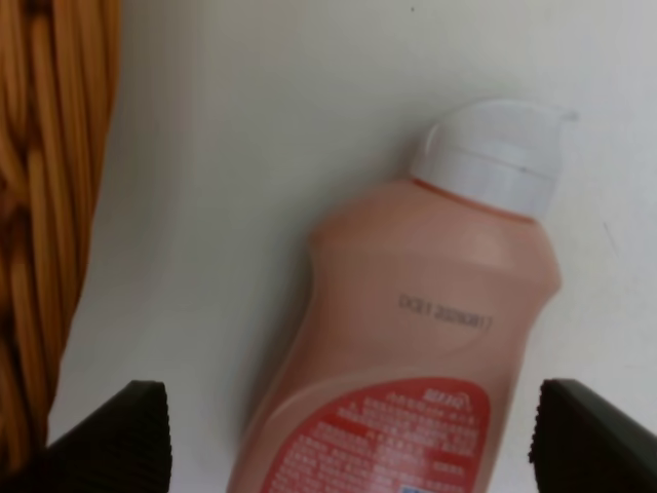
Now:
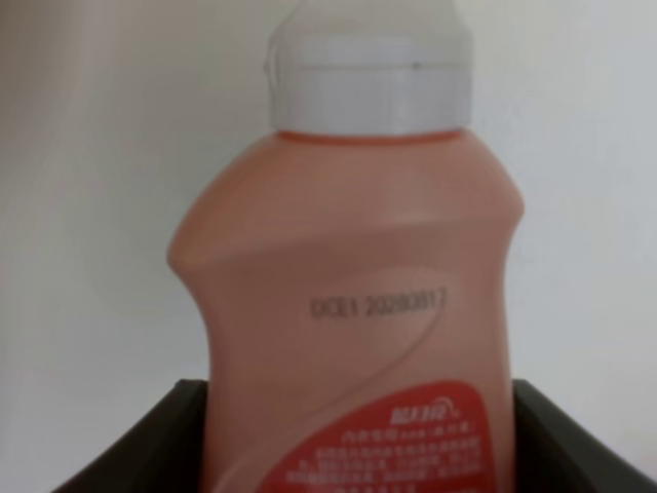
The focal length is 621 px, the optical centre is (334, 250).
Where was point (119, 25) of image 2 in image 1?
[206, 203]
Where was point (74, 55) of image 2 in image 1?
[157, 239]
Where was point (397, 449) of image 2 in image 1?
moved
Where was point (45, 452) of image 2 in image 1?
out of view
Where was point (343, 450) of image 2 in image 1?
moved
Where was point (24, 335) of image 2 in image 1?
out of view
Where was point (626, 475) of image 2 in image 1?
on the gripper
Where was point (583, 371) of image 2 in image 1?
out of view
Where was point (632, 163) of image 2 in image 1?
out of view
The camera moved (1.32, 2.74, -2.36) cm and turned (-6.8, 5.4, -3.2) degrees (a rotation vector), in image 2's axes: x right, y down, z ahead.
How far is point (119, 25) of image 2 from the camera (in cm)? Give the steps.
Match in image 1: (206, 203)
Lens distortion: small
Corrected for the turn = (206, 203) rotated by (6.8, -5.4, 3.2) degrees = (146, 117)
Shift in y = 117 − 25 = 92 px
Pixels from centre = 117 − 250 = -133 px
Depth = (focal length × move down − pixels from centre × move ahead) ÷ shift = (621 × 2.74 − (-133) × (-2.36)) ÷ 92 = (1701.54 − 313.88) ÷ 92 = 1387.66 ÷ 92 = 15.1 cm
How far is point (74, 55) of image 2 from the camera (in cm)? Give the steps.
Match in image 1: (157, 239)
Lens distortion: small
Corrected for the turn = (157, 239) rotated by (6.8, -5.4, 3.2) degrees = (93, 151)
Shift in y = 151 − 55 = 96 px
Pixels from centre = 151 − 250 = -99 px
Depth = (focal length × move down − pixels from centre × move ahead) ÷ shift = (621 × 2.74 − (-99) × (-2.36)) ÷ 96 = (1701.54 − 233.64) ÷ 96 = 1467.9 ÷ 96 = 15.3 cm
